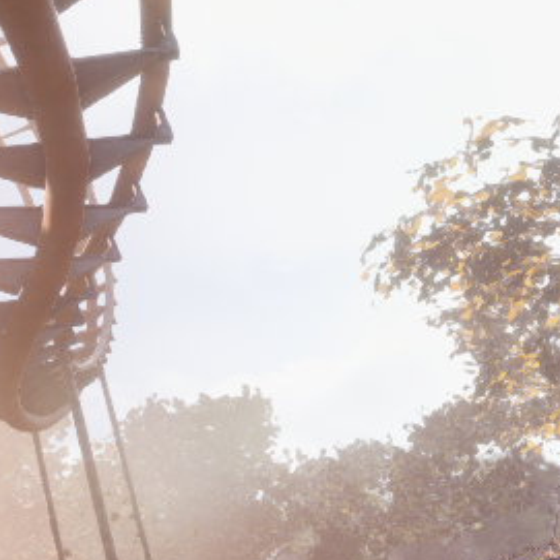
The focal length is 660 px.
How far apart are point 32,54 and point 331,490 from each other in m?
70.4

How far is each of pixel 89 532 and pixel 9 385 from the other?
66815 mm

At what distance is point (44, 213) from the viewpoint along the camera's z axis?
6398mm

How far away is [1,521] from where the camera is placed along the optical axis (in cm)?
5819

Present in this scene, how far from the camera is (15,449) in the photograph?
69.9 metres

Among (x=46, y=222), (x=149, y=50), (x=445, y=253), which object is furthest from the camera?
(x=445, y=253)

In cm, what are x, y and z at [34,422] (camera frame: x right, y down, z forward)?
(-461, 277, 1238)

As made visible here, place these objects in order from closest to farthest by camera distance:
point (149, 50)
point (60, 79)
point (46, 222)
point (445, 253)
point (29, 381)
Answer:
point (60, 79) → point (149, 50) → point (46, 222) → point (29, 381) → point (445, 253)

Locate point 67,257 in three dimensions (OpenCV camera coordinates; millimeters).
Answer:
(-2100, -160, 6805)

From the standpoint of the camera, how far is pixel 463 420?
212ft

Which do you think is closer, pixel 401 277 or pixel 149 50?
pixel 149 50

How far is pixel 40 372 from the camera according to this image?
10514 millimetres

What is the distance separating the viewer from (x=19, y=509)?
61.1 metres

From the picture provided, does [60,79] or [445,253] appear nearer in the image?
[60,79]

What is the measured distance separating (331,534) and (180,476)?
2101 cm

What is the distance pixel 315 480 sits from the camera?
66.5 metres

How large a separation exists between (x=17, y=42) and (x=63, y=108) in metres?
0.61

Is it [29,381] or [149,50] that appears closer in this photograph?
[149,50]

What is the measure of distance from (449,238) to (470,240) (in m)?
1.28

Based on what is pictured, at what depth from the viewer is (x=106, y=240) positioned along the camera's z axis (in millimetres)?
8585

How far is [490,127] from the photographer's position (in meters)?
36.4

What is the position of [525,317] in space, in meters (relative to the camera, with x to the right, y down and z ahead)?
(24.96, 4.16, 66.04)

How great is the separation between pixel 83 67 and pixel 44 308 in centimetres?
280
